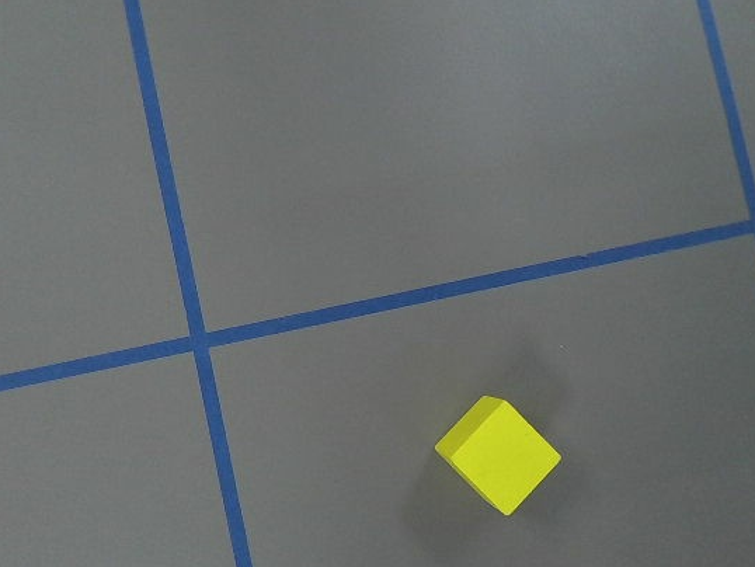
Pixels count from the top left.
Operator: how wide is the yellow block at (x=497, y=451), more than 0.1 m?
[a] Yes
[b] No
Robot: b
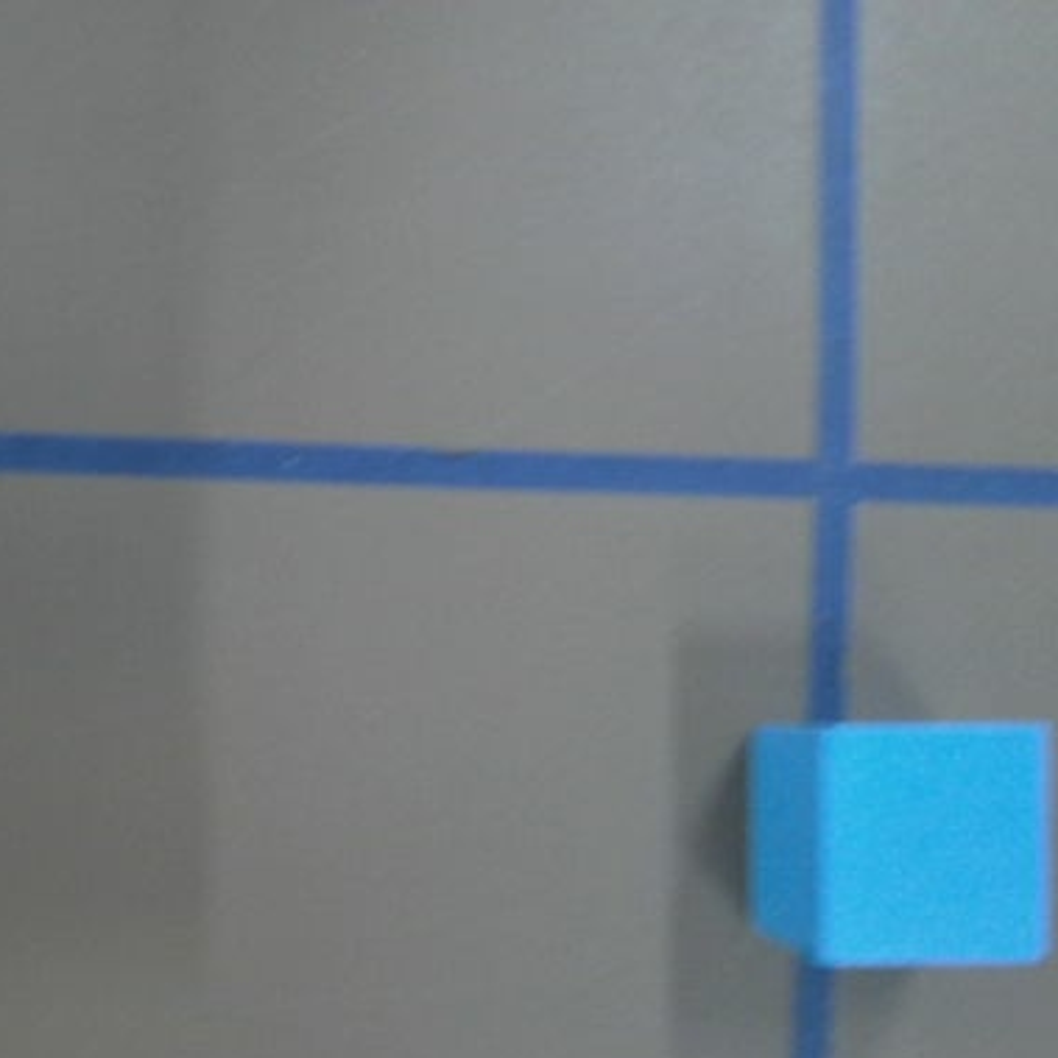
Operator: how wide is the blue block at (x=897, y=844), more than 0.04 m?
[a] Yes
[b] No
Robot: a
